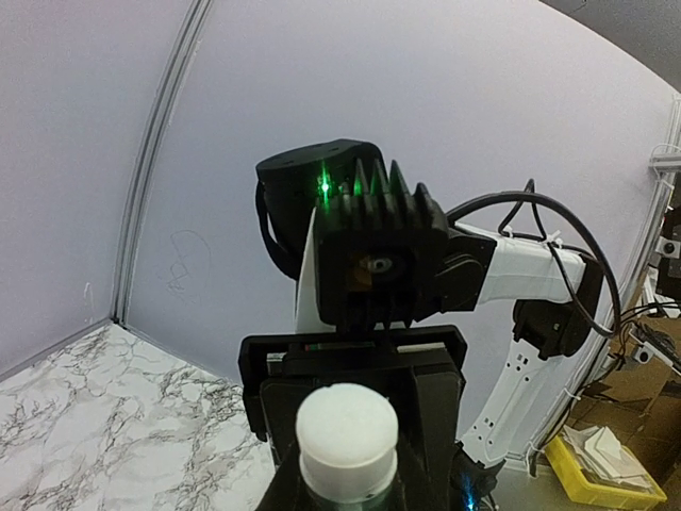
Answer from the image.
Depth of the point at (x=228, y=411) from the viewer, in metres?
The point at (x=228, y=411) sits about 0.575 m away.
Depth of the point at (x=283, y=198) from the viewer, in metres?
The point at (x=283, y=198) sits about 0.186 m away.
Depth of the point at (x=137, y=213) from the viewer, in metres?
The point at (x=137, y=213) sits about 0.681 m away.
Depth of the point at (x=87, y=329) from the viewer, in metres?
The point at (x=87, y=329) sits about 0.607 m away.
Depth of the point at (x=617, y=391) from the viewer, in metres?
The point at (x=617, y=391) sits about 1.748 m away.
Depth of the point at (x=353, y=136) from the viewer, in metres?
The point at (x=353, y=136) sits about 0.617 m away.
